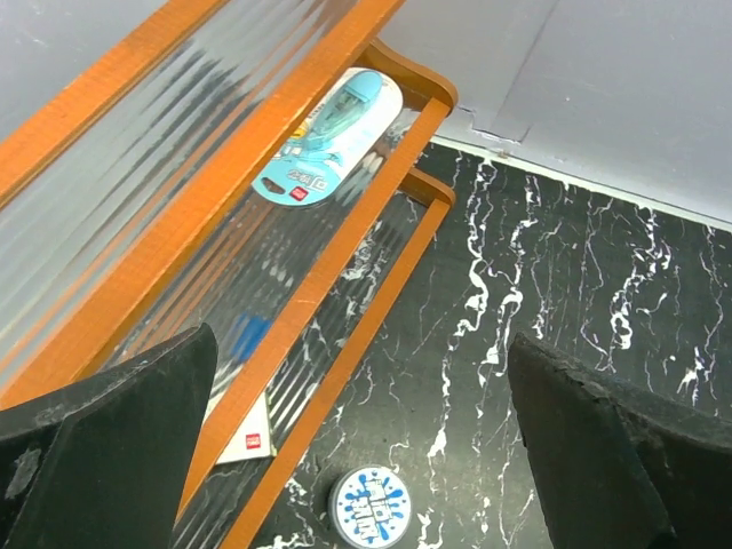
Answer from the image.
camera-to-spot at pixel (x=543, y=424) distance (cm)	12
est. distance the spot at pixel (x=543, y=424) to the spot at pixel (x=382, y=313) (cm)	39
the spot at pixel (x=313, y=319) z distance from camera (cm)	52
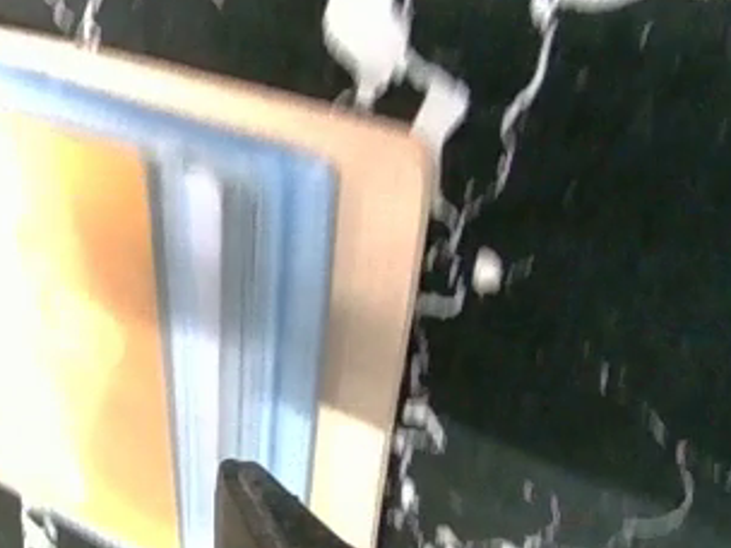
camera-to-spot at pixel (x=366, y=450) distance (cm)	17
est. distance the spot at pixel (x=667, y=46) to the spot at pixel (x=491, y=145) (cm)	2
the spot at pixel (x=453, y=287) z distance from camera (cm)	15
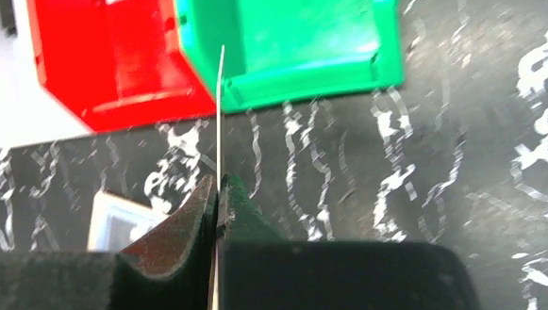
camera-to-spot at pixel (x=536, y=134) distance (cm)	26
est. distance the spot at pixel (x=536, y=134) to the spot at pixel (x=348, y=103) (cm)	11
the spot at pixel (x=142, y=252) z distance from camera (cm)	8
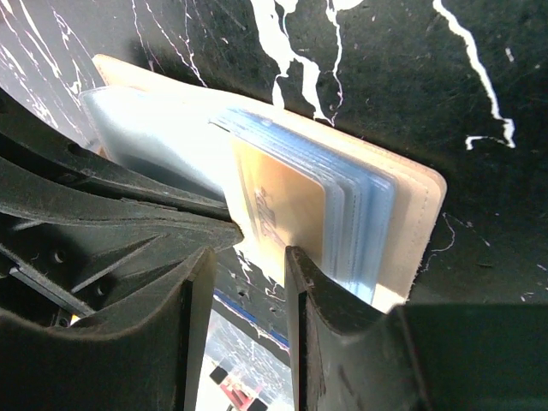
camera-to-spot at pixel (x=18, y=122) distance (cm)	14
est. distance the spot at pixel (x=198, y=369) to the spot at pixel (x=18, y=122) (cm)	12
the spot at pixel (x=313, y=276) z distance from camera (cm)	11
